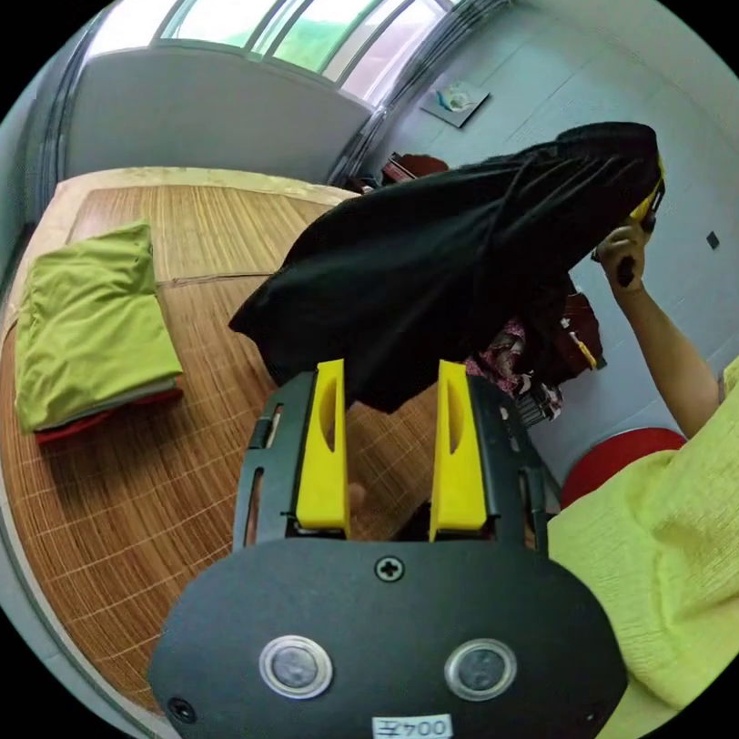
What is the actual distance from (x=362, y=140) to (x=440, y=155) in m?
0.85

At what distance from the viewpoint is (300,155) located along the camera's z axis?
1.93m

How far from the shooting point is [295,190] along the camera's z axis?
128.9cm

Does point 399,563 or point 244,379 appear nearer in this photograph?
point 399,563

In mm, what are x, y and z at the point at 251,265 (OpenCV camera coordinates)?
(-397, -345, 769)

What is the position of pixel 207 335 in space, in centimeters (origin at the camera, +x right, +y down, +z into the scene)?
(-39.8, -8.3, 56.0)

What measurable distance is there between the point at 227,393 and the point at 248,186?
1174 millimetres

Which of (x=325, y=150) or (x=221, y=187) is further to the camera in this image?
(x=325, y=150)

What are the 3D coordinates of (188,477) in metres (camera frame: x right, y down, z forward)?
(-0.342, 0.199, 0.389)

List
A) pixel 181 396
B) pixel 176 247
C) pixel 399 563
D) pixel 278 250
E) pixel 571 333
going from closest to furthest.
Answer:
pixel 399 563 → pixel 181 396 → pixel 176 247 → pixel 278 250 → pixel 571 333

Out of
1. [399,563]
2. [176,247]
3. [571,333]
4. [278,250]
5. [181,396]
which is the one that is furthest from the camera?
[571,333]

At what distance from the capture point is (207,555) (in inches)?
13.04

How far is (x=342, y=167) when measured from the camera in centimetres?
224.0

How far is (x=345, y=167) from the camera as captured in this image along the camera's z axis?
2.25m

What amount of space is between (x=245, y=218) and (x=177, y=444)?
36.00 inches

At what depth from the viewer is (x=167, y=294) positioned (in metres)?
0.54

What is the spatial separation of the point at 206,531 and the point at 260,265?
78.1 cm

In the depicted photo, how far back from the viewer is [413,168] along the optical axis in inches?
86.88

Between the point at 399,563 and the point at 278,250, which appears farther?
the point at 278,250

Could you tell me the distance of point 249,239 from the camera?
0.83m

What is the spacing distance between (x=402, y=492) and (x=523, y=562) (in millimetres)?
626

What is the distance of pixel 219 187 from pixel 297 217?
42.4 cm

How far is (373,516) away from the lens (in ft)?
1.76
